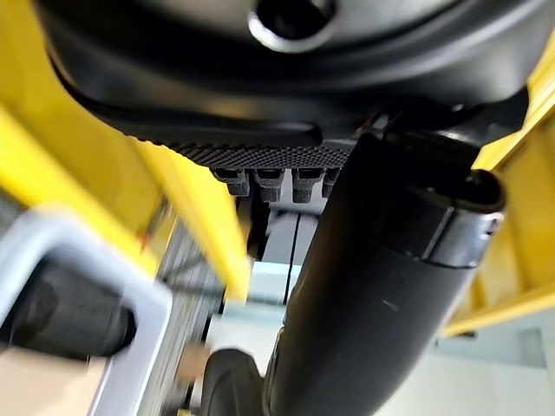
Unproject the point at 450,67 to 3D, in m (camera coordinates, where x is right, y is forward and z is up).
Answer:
(0.026, 0.043, 0.025)

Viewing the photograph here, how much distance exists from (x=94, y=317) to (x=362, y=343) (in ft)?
2.053

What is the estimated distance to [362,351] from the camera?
0.214ft

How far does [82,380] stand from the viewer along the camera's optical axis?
1.699 feet

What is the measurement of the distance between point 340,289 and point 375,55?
0.155ft

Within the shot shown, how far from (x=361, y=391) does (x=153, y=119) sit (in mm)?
86

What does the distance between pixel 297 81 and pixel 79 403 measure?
733mm

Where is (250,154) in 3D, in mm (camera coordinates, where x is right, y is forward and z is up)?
(-12, 81, 20)

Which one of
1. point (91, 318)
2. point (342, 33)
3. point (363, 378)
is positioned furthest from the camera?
point (91, 318)

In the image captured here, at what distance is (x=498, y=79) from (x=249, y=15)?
1.66 inches

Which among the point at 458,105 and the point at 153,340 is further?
the point at 153,340

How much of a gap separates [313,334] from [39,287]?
0.517 meters

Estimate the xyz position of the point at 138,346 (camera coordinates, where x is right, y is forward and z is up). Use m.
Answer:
(-0.349, 0.606, -0.294)

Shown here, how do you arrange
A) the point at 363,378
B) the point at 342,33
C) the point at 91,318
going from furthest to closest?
the point at 91,318 > the point at 363,378 > the point at 342,33

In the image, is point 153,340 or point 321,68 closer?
point 321,68

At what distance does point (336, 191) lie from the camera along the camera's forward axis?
0.062 metres

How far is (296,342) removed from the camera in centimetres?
7.4

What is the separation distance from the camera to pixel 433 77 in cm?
4.5

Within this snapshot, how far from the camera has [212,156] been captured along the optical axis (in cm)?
8.2

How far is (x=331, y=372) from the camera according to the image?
0.070 meters

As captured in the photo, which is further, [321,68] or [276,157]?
[276,157]

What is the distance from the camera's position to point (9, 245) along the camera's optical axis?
1.003ft

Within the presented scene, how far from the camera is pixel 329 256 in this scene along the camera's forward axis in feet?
0.204
